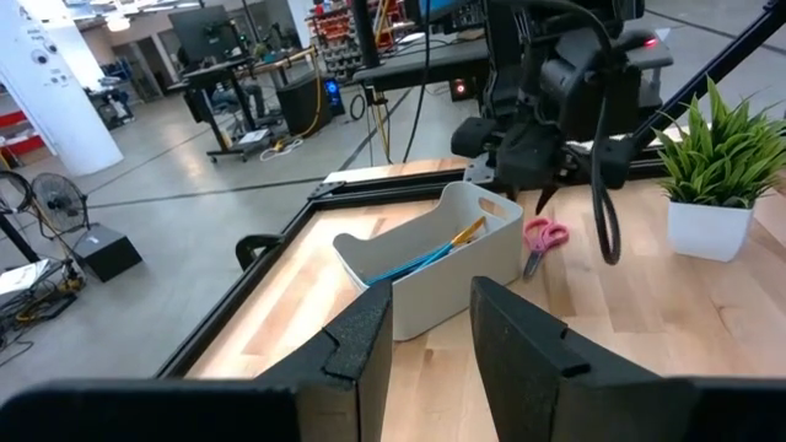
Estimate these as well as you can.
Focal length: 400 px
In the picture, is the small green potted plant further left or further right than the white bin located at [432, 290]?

Right.

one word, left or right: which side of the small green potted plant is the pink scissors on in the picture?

Left.

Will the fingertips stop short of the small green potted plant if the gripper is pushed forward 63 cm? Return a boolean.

False

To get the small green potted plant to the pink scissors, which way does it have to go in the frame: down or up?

Down.

